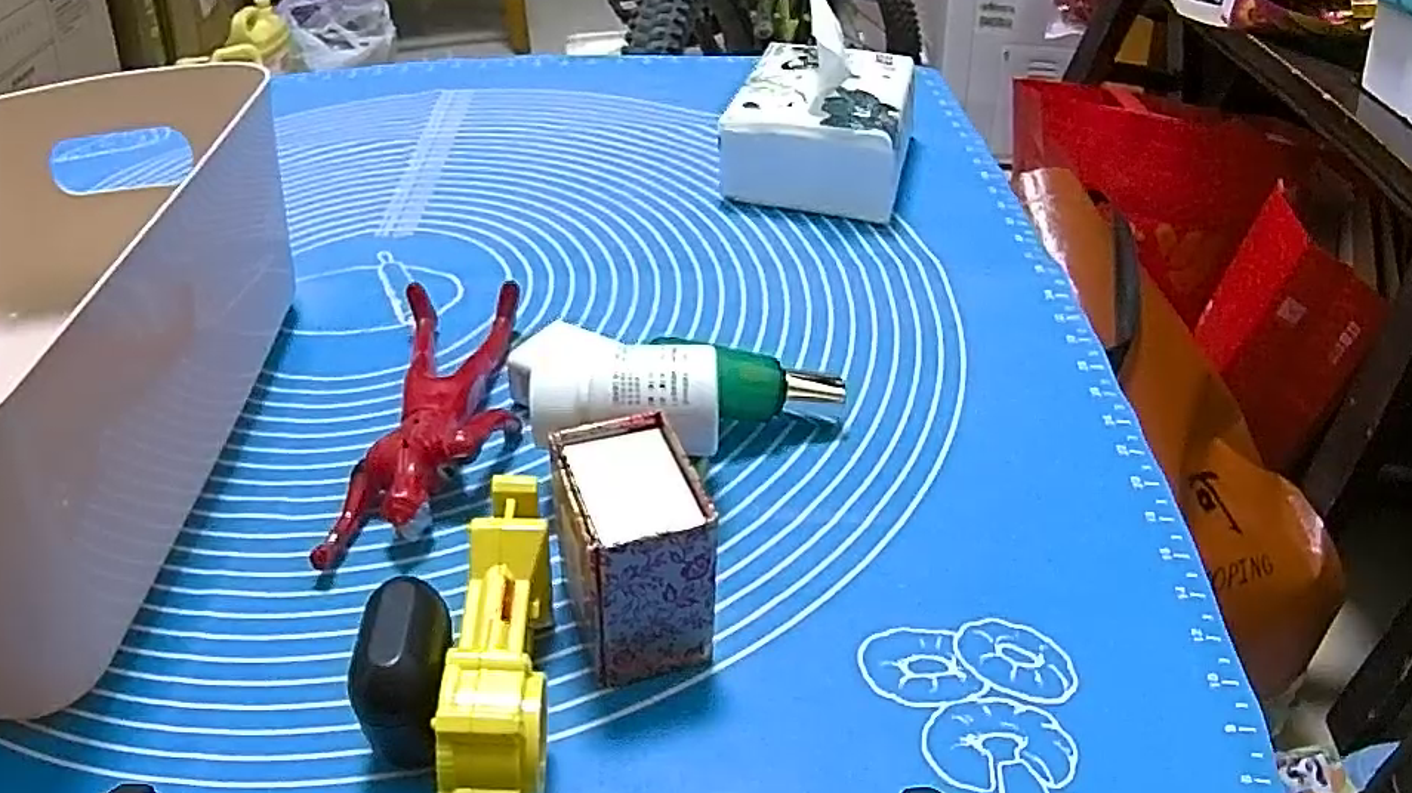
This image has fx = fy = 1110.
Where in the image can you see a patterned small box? (x=640, y=546)
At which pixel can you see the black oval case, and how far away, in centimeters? (x=398, y=667), 29.1 cm
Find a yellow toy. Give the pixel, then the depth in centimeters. (x=499, y=675), 28.5 cm
